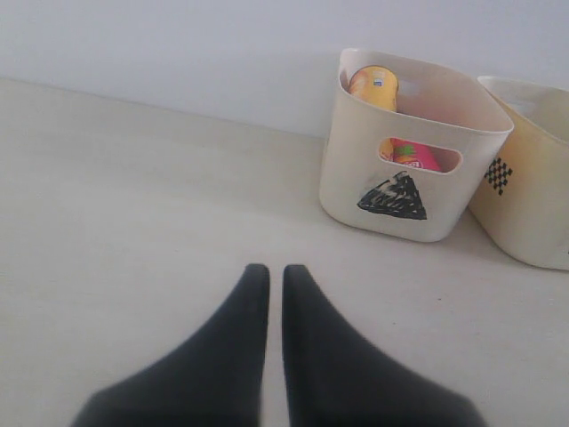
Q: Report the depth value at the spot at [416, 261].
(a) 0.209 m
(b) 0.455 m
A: b
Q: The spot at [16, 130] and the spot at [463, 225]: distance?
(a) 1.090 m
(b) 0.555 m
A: b
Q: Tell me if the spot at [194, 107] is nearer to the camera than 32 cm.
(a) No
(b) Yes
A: a
